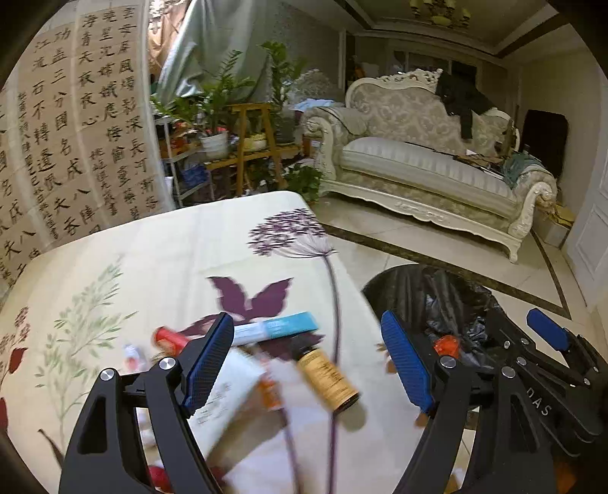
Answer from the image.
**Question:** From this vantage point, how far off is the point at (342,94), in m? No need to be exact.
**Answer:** About 3.52 metres

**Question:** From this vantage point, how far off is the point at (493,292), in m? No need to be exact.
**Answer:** About 1.01 metres

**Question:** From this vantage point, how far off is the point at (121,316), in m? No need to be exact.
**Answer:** About 0.21 metres

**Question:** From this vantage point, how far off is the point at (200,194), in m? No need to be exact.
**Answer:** About 1.40 metres

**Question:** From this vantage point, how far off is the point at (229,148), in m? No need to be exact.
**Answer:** About 1.10 metres

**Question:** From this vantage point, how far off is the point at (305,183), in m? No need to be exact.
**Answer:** About 1.43 metres

